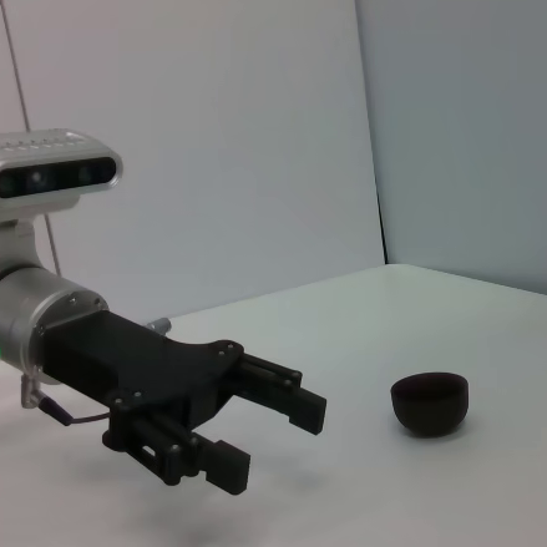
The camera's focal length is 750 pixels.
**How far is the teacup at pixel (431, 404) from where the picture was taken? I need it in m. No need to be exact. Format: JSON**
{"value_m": 0.47}

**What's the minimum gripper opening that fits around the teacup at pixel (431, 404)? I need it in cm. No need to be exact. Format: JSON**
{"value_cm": 5}

